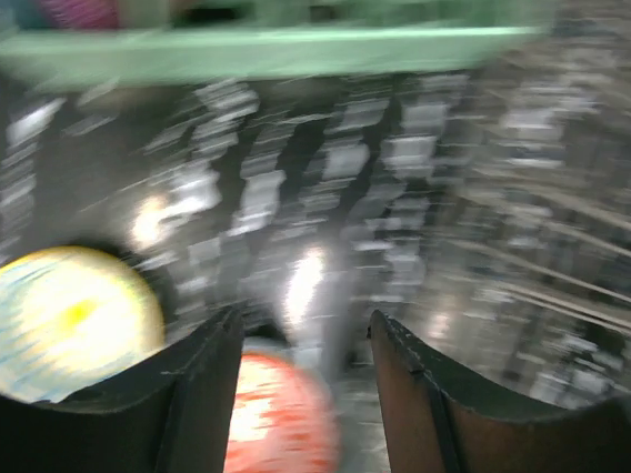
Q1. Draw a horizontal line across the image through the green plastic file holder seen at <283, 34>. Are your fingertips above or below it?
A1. below

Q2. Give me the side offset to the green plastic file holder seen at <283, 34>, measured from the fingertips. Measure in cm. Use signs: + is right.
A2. -1.9

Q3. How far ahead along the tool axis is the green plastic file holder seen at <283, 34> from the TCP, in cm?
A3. 20.8

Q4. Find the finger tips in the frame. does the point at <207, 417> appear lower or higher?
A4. lower

